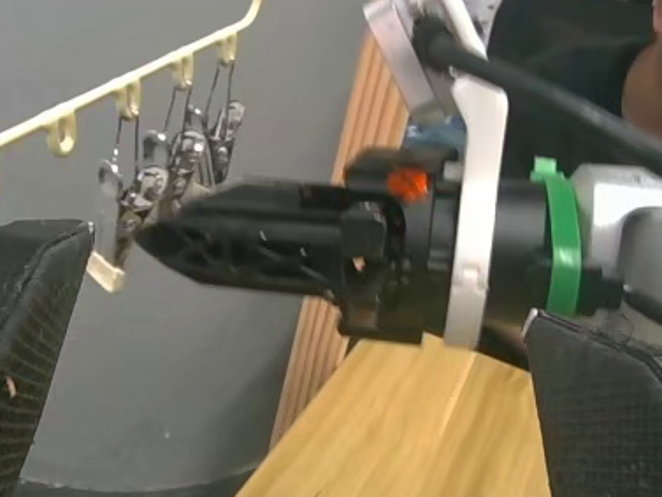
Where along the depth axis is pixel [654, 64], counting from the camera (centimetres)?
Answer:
The camera is 80.2 centimetres from pixel [654, 64].
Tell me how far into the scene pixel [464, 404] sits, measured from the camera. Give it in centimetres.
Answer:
Approximately 54.2 centimetres.
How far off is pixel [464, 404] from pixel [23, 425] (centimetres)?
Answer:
~50.0 centimetres
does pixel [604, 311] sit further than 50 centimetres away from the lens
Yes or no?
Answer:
No
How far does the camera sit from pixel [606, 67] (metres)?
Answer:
0.865 metres or so.
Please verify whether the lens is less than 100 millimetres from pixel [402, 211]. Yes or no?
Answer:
No
